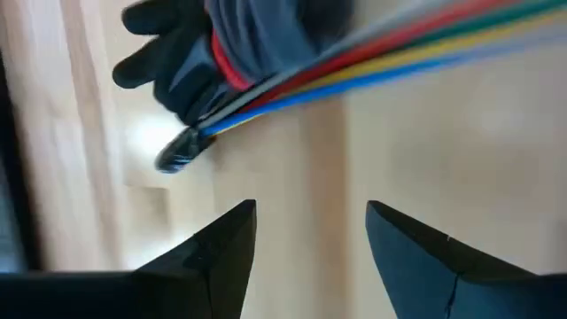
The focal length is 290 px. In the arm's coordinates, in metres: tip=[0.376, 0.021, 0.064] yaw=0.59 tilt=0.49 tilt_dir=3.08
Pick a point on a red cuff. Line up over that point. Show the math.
Red cuff: pixel (224, 64)
Where the gripper would land: (345, 189)
Gap right in the picture ≈ -0.045 m
Gap up in the picture ≈ 0.062 m
Picture right, in the arm's axes = (cos(yaw), sin(yaw)) = (cos(0.59), sin(0.59)) = (0.831, 0.556)
Picture up, in the arm's axes = (-sin(yaw), cos(yaw)) = (-0.556, 0.831)
Move = gap right × picture right + gap up × picture up = -0.045 × (0.831, 0.556) + 0.062 × (-0.556, 0.831) = (-0.072, 0.027) m
Goal = tip + move = (0.376, 0.021) + (-0.072, 0.027) = (0.304, 0.048) m
Distance to move = √((-0.072)² + 0.027²) = 0.077 m
Lined up before moving (within 0.02 m)? 0.077 ≥ 0.02, so no
